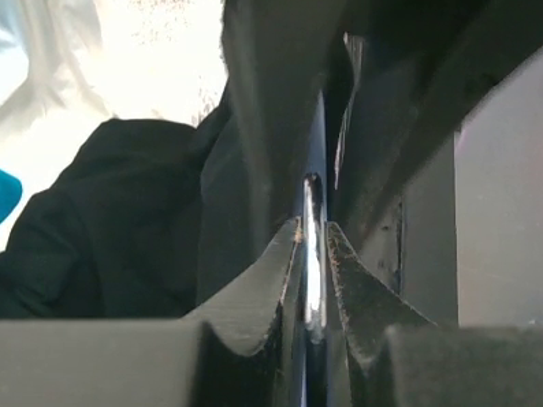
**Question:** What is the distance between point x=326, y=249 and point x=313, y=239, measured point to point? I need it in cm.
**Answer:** Estimated: 0.9cm.

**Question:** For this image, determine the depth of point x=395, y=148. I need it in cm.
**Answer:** 13.3cm, roughly.

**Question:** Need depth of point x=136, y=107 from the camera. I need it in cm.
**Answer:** About 53.5cm from the camera.

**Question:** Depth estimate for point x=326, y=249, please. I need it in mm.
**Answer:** About 122mm.

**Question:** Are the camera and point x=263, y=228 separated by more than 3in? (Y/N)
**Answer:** Y

